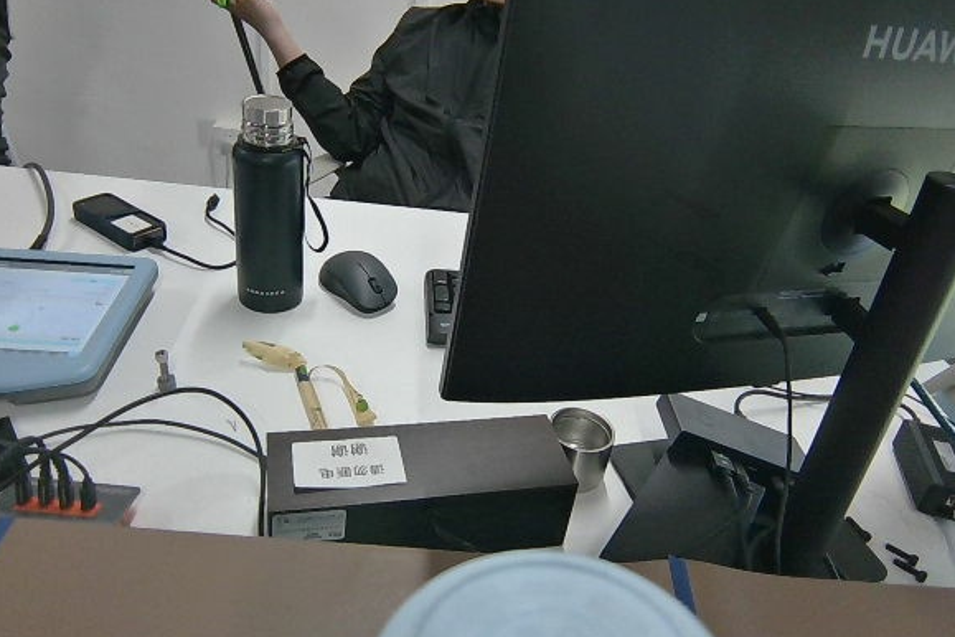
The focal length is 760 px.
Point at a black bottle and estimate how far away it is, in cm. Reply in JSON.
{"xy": [266, 150], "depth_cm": 74.6}
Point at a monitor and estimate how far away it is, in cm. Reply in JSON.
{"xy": [728, 108], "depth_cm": 43.6}
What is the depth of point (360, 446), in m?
0.578
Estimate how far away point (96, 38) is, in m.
2.133
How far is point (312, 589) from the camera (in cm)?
42.6
